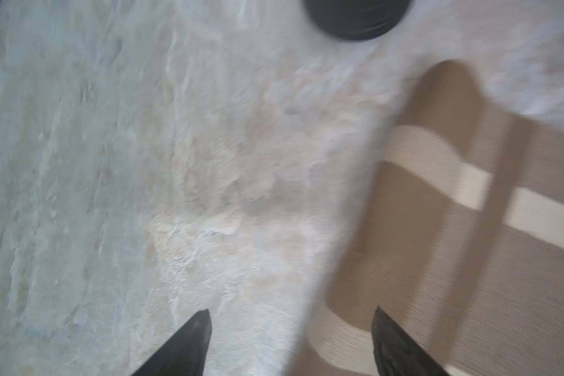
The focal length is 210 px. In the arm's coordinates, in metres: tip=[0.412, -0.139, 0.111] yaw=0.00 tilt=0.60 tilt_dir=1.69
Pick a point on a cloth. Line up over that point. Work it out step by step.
Cloth: at (488, 260)
Spot straight below the gripper: (303, 268)
Gap right in the picture: about 0.157 m
Gap up in the picture: about 0.008 m
Picture right, in the arm's axes = (cos(yaw), sin(yaw)) = (cos(0.00), sin(0.00)) = (1.000, 0.000)
Picture up, in the arm's axes = (-sin(yaw), cos(yaw)) = (0.000, 1.000)
Move = gap right * picture right + gap up * picture up = 0.157 * (1.000, 0.000) + 0.008 * (0.000, 1.000) = (0.157, 0.008) m
Target = tip + move = (0.412, -0.139) + (0.157, 0.008) = (0.569, -0.131) m
Length of the move = sqrt(0.157^2 + 0.008^2) = 0.157 m
Lined up already (within 0.02 m)? 0.157 >= 0.02, so no
